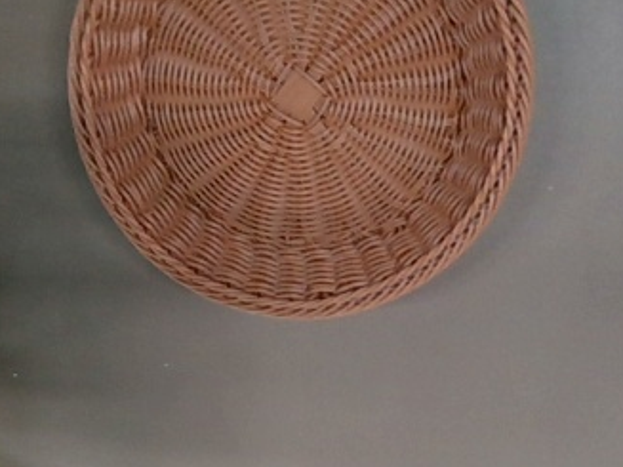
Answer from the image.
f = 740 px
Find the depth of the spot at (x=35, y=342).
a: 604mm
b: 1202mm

a: 604mm

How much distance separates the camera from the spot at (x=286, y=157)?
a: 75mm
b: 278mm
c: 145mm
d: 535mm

d: 535mm

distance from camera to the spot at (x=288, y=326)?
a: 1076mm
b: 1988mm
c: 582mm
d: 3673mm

c: 582mm

